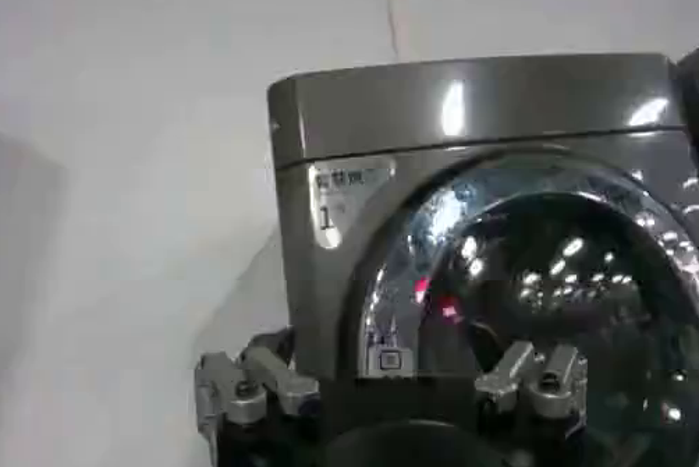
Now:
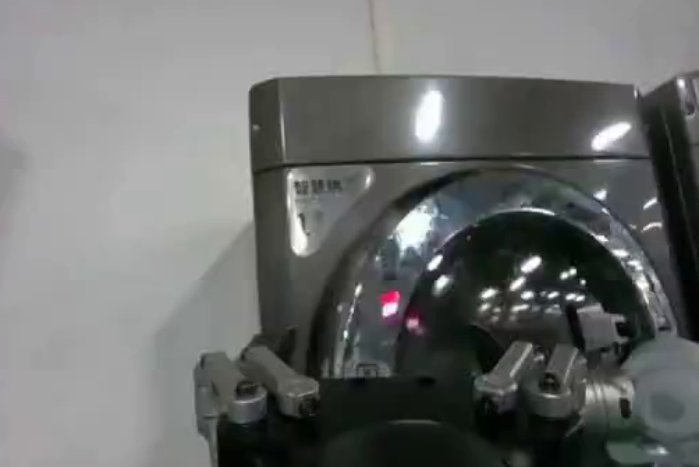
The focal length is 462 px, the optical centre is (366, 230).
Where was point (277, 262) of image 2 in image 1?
[303, 257]
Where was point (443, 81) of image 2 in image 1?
[464, 65]
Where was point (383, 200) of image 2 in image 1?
[406, 188]
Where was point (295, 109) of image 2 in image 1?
[314, 105]
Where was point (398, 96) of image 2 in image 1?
[418, 84]
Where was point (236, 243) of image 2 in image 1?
[270, 240]
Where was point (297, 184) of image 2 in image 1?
[318, 179]
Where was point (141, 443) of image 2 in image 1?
[187, 441]
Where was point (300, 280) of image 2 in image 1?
[326, 274]
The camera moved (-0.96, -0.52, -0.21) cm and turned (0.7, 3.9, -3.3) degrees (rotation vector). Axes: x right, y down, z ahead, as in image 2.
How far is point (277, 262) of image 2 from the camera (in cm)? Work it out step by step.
Same point in image 1: (303, 257)
Lens distortion: small
Corrected for the turn = (303, 257) rotated by (-0.7, -3.9, 3.3) degrees = (269, 258)
Parallax in x = 269 - 277 = -8 px, too small to triangulate
Depth ≈ 62.0 cm
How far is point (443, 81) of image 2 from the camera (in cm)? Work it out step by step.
Same point in image 1: (464, 65)
Lens distortion: small
Corrected for the turn = (464, 65) rotated by (-0.7, -3.9, 3.3) degrees = (440, 78)
Parallax in x = 440 - 443 = -3 px, too small to triangulate
Depth ≈ 70.3 cm
